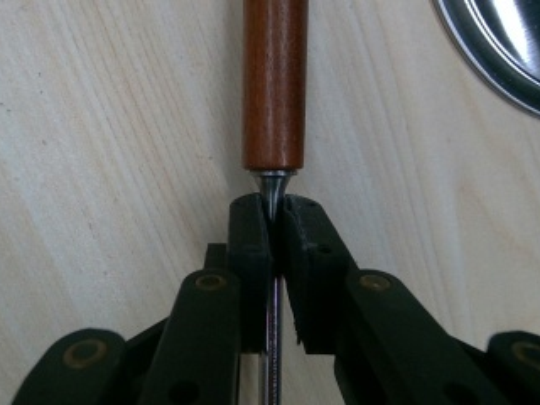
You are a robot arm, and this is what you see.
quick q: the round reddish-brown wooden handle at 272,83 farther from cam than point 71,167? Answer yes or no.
No
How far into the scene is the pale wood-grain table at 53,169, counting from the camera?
10.1 centimetres
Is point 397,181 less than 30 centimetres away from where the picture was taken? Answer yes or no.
Yes
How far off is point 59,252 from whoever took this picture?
10.4 centimetres
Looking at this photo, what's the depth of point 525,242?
14.2 centimetres
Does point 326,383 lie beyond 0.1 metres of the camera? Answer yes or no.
Yes
